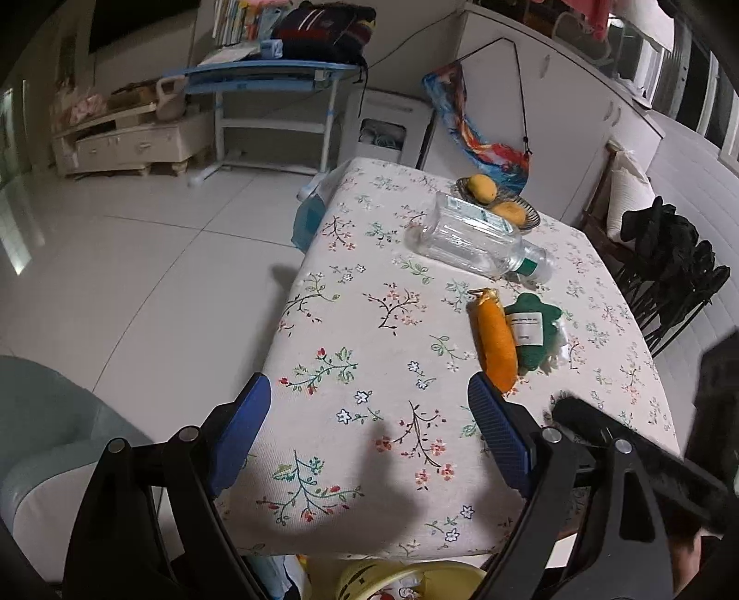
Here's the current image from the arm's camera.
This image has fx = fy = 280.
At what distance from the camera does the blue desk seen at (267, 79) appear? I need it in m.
roughly 0.740m
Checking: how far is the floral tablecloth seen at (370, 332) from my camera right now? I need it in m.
roughly 0.211m
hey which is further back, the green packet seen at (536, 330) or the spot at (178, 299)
the spot at (178, 299)
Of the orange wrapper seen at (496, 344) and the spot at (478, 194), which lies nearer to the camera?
the orange wrapper seen at (496, 344)
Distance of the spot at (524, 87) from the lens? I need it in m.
roughly 0.790m
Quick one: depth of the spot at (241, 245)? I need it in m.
roughly 0.883m
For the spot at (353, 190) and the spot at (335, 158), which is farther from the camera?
the spot at (335, 158)
